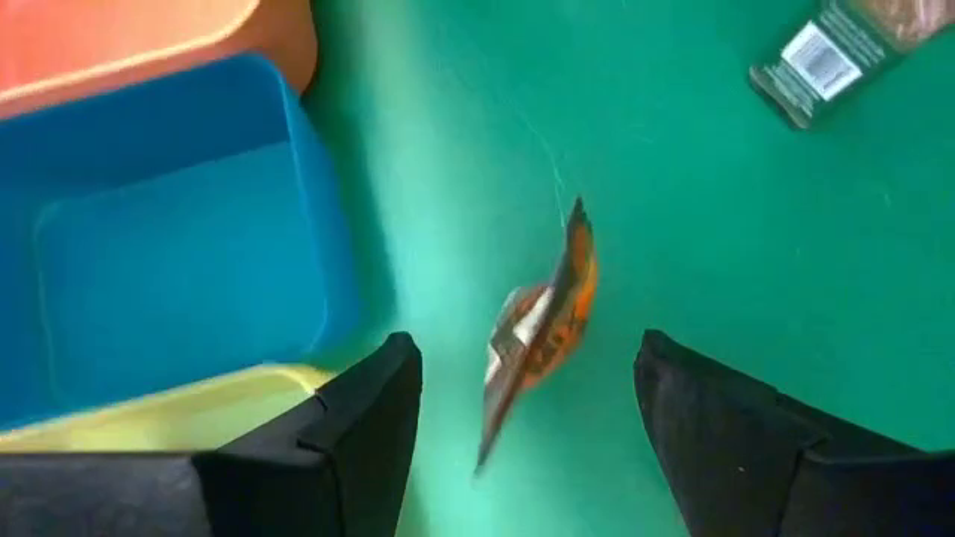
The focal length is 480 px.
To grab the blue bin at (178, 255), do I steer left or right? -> Left.
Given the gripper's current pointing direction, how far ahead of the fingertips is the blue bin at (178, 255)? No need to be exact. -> 145mm.
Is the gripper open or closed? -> The gripper is open.
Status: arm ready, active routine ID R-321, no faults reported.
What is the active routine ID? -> R-321
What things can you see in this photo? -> There are orange, blue and yellow bins, a crumpled brown and orange wrapper-like item, a small jar or bottle with a barcode, and two black gripper fingers over a green surface.
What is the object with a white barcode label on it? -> It looks like a small see-through jar or bottle with brownish contents.
